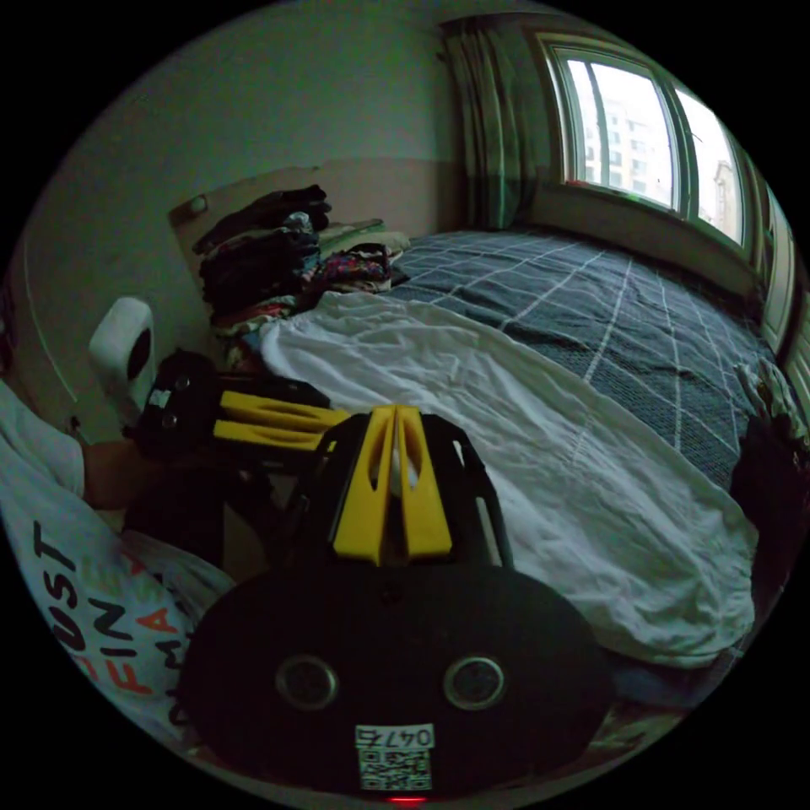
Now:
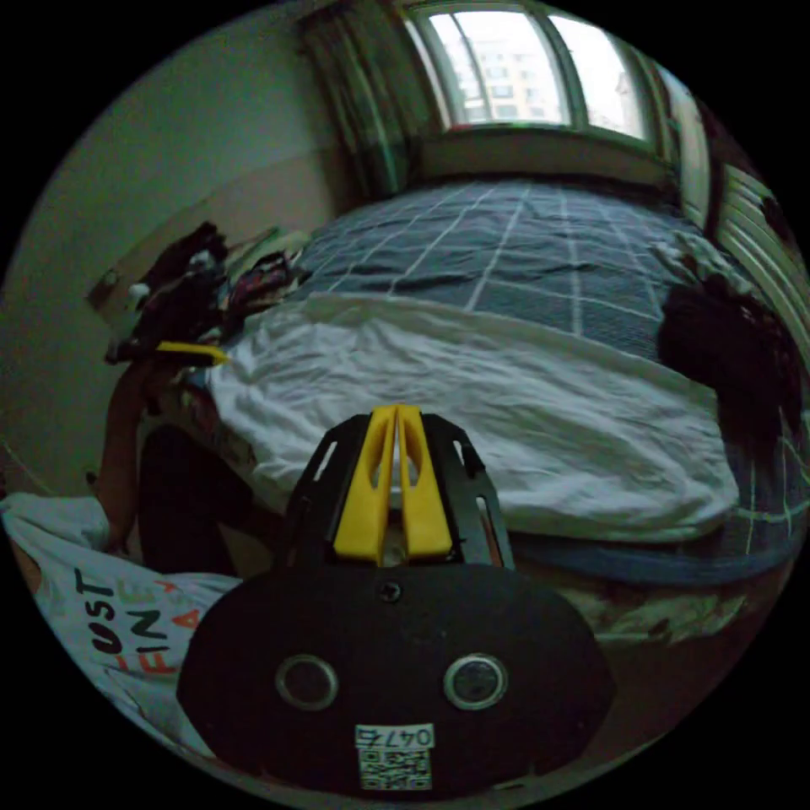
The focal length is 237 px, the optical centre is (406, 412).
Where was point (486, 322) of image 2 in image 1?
[603, 407]
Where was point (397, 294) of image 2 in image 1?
[508, 337]
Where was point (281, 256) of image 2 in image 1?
[381, 249]
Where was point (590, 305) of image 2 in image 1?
[688, 420]
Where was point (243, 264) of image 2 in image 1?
[338, 243]
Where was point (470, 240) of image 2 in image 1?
[582, 304]
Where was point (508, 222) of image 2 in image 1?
[616, 298]
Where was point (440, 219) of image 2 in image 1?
[549, 271]
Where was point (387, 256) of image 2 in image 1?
[495, 290]
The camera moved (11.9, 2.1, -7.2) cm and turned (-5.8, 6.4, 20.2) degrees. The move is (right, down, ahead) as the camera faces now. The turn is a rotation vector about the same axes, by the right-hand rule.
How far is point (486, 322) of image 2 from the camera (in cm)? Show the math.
Same point in image 1: (603, 407)
Lens distortion: too large to triangulate
Estimated depth ≈ 39.9 cm
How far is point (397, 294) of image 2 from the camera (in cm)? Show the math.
Same point in image 1: (508, 337)
Lens distortion: too large to triangulate
Estimated depth ≈ 57.0 cm
